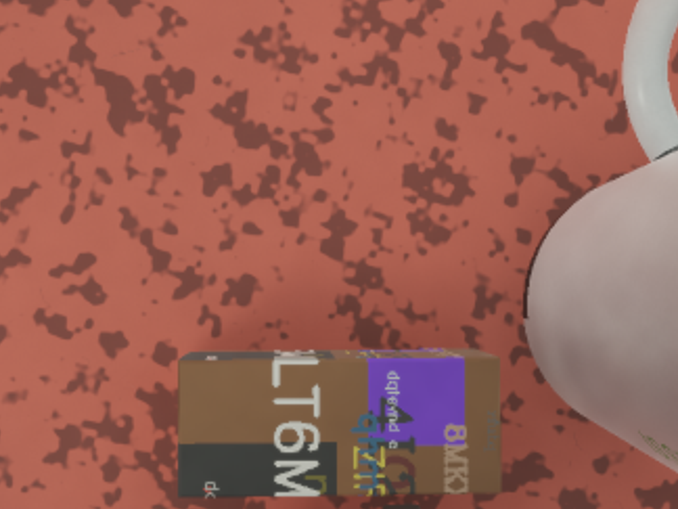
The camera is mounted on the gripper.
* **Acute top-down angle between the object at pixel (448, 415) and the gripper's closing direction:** 1°
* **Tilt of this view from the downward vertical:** 6°
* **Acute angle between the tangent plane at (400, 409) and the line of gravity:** 90°
